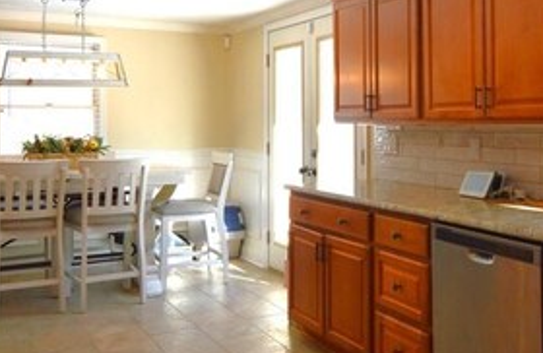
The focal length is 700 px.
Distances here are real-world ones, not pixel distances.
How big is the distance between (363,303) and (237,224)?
321cm

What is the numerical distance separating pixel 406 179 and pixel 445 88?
933 mm

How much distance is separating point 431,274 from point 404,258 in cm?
22

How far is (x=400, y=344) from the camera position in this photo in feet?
10.5

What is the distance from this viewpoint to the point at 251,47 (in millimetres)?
6520

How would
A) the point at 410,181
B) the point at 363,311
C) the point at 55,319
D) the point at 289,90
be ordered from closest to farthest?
the point at 363,311, the point at 410,181, the point at 55,319, the point at 289,90

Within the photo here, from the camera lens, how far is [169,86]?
22.7 feet

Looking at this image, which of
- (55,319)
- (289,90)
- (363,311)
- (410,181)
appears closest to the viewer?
(363,311)

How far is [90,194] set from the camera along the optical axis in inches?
200

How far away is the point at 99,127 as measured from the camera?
665 cm

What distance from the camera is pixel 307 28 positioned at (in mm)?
5416

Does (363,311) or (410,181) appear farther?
(410,181)

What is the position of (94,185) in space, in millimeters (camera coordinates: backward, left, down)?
(-5053, 1207, 54)

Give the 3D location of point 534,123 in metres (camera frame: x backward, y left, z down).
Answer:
(-2.84, -1.12, -0.23)

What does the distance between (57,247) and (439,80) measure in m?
2.99

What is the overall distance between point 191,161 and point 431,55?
157 inches

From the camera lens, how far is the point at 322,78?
17.1ft

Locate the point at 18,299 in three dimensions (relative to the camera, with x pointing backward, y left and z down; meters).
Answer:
(-5.45, 1.82, 0.89)

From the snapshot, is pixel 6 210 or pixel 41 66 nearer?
pixel 6 210

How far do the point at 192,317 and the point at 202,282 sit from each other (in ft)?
3.32

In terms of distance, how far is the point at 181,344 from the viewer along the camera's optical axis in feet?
13.9

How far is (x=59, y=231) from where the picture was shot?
5043 millimetres

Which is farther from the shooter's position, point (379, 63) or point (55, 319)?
point (55, 319)
